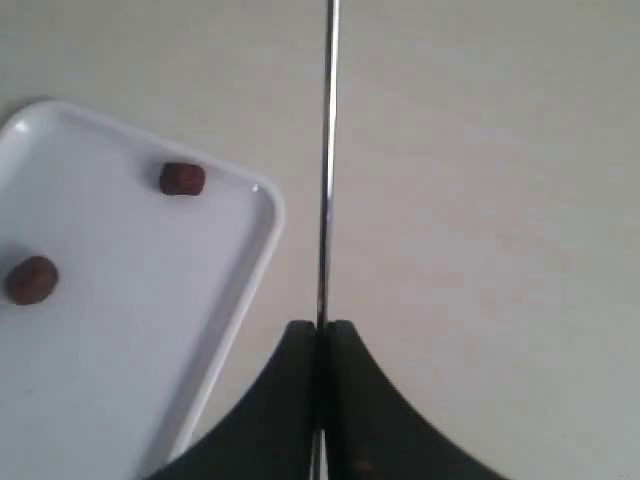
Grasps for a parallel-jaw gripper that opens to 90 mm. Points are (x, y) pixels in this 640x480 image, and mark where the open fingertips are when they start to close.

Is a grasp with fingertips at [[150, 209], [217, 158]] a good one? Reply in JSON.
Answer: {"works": true}

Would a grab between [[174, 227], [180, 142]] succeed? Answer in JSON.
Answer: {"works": true}

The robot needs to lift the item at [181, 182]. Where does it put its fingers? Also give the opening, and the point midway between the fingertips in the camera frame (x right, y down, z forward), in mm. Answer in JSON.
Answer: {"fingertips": [[180, 215], [190, 155]], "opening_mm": 40, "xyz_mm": [-82, -22, 306]}

